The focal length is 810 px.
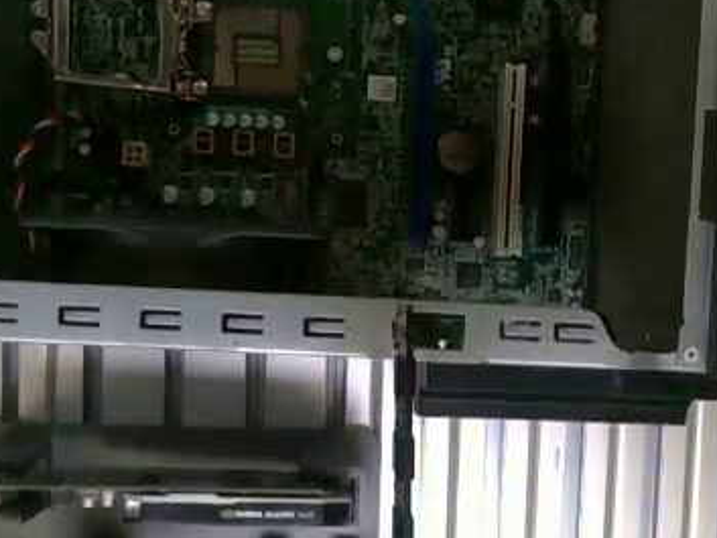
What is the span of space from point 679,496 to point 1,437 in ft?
1.10

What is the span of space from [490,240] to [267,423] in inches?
5.39

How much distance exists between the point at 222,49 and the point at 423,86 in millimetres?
94

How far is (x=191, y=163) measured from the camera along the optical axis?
0.38 meters

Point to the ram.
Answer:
(399,465)

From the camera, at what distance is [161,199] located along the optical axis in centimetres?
37.4

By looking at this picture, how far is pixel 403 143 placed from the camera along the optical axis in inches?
15.01

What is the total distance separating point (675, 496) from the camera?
1.287ft

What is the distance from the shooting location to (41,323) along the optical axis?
0.701ft

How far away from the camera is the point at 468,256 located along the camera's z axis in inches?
14.98

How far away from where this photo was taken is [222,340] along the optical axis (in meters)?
0.22

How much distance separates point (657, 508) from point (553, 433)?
0.07m

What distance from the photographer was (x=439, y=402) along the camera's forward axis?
0.25 metres

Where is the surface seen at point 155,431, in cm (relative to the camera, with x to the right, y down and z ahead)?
(-9.8, 7.8, 38.0)

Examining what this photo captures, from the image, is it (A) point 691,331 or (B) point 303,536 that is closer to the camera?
(A) point 691,331

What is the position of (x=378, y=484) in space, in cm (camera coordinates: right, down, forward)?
(1.0, 10.3, 37.7)

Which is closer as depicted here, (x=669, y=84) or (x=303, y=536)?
(x=669, y=84)

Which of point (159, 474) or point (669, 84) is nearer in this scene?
point (669, 84)

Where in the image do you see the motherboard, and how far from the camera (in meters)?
(364, 80), 0.382 meters
